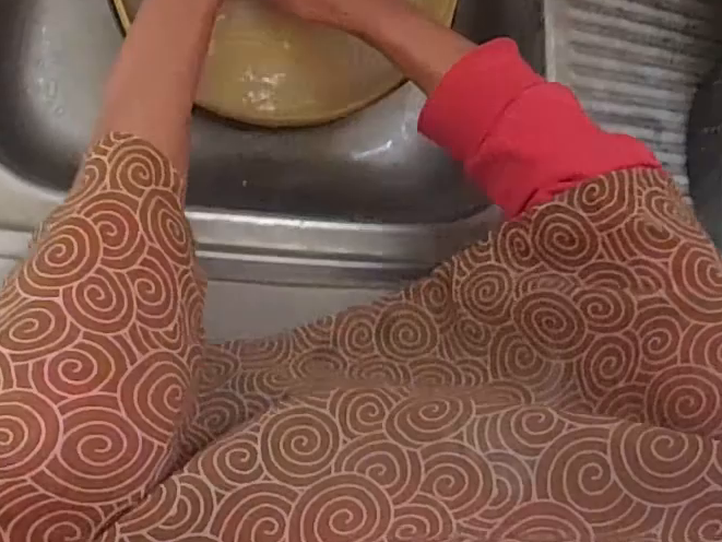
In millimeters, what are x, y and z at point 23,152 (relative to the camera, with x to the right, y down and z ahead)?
(-263, -86, 475)

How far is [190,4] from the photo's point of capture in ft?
1.215

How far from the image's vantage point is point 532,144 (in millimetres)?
350

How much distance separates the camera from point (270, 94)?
484 mm

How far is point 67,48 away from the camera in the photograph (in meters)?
0.503

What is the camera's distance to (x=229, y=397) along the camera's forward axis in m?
0.355

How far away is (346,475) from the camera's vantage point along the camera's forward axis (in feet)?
0.856

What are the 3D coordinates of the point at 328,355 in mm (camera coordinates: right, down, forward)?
(-19, 51, 404)

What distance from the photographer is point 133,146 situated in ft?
0.970

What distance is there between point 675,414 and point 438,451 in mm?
97

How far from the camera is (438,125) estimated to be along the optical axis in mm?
395

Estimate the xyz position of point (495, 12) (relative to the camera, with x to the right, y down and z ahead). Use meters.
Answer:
(0.127, -0.225, 0.568)

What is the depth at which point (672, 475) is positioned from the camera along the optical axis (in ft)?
0.718
